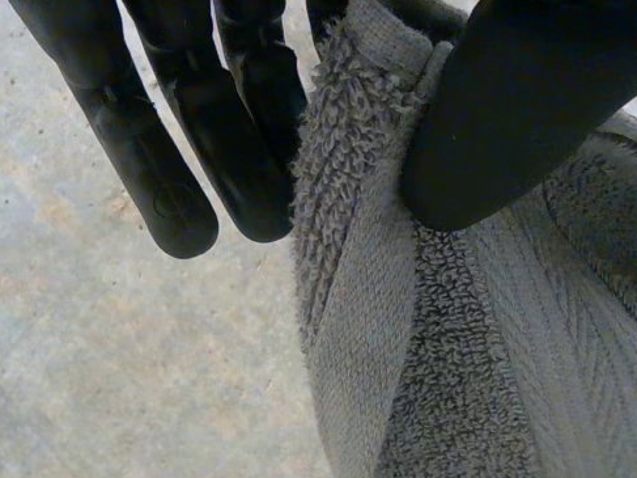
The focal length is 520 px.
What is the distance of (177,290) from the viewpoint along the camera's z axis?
56.3cm

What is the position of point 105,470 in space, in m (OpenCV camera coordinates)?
(-0.227, 0.247, 0.542)

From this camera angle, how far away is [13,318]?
539 mm

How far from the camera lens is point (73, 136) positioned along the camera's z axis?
1.831 feet

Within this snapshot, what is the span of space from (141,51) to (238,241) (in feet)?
0.780

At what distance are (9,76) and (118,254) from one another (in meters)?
0.225

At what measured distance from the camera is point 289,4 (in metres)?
0.600

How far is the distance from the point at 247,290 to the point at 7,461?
305 mm

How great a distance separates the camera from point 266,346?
572 millimetres

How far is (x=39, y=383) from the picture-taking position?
539 millimetres

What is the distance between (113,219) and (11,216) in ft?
0.343

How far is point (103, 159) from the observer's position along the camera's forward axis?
0.561m

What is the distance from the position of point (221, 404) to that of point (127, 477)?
0.124 metres

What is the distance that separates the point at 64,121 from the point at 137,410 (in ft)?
1.060

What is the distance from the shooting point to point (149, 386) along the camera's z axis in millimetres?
553

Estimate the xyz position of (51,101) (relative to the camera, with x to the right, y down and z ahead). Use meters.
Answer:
(-0.290, -0.149, 0.557)

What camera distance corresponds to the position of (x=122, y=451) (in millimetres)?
546

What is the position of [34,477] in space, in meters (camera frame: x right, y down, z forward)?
(-0.297, 0.250, 0.533)
